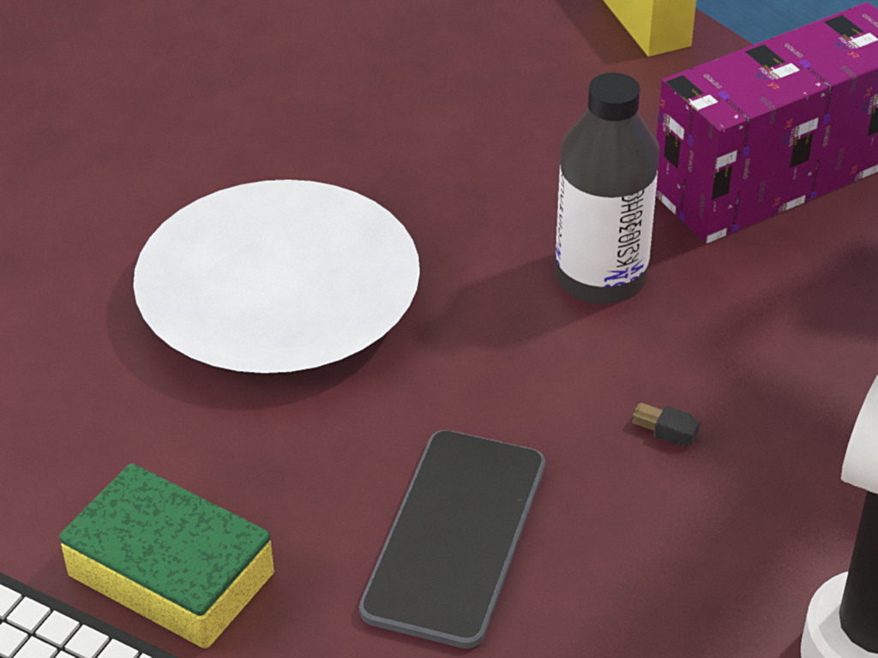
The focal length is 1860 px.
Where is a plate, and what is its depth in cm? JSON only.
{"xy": [276, 276], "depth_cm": 118.7}
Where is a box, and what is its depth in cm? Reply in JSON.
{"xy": [771, 124], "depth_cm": 117.0}
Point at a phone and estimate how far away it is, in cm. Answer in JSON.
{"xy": [454, 539], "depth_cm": 102.6}
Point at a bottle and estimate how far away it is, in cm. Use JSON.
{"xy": [606, 195], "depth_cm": 111.1}
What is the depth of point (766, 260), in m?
1.20
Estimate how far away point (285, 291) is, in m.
1.18
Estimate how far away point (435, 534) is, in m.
1.03
